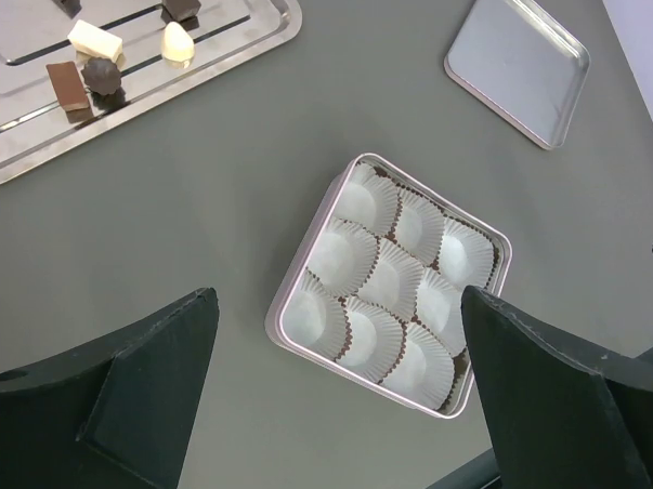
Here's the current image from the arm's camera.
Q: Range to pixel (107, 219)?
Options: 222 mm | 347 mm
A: 347 mm
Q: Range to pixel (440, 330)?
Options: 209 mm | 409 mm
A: 409 mm
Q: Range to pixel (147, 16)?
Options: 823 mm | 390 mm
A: 390 mm
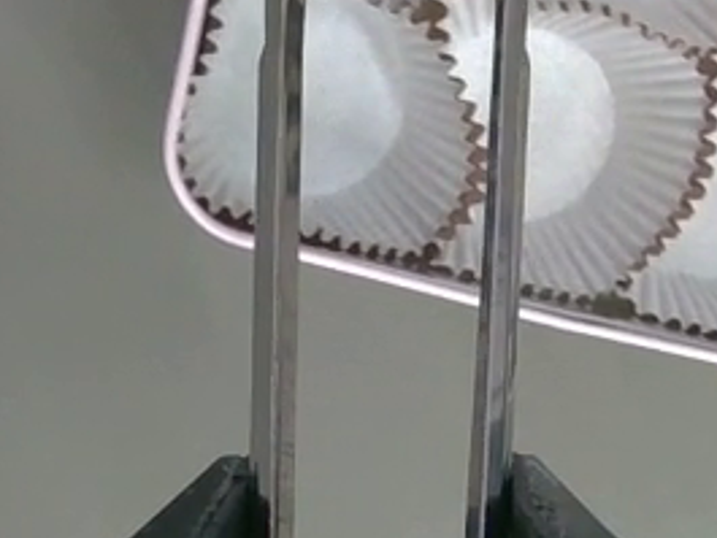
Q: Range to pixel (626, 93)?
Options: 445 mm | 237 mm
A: 237 mm
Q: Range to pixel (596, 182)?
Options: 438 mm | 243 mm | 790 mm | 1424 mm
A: 243 mm
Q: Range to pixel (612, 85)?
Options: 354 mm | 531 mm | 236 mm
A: 236 mm
